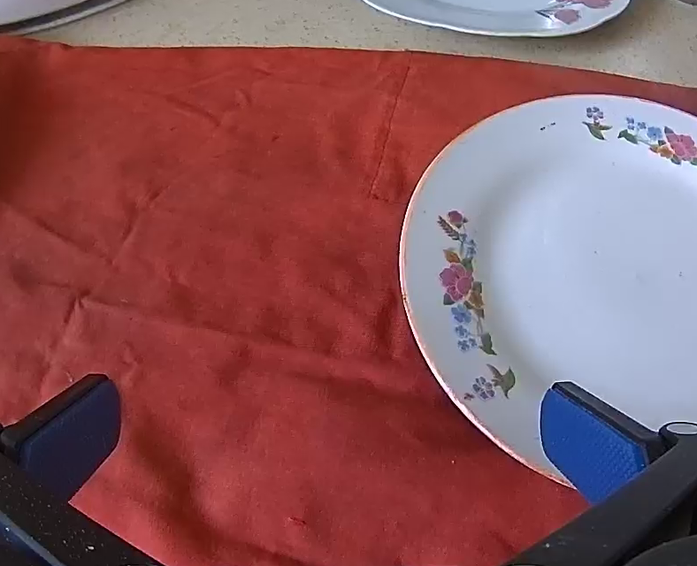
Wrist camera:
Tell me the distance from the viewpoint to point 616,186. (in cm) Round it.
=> 25
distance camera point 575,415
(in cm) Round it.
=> 13
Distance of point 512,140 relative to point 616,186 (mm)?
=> 46
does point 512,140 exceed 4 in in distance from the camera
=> Yes
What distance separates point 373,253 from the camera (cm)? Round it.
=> 24
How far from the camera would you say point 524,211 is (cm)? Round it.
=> 24
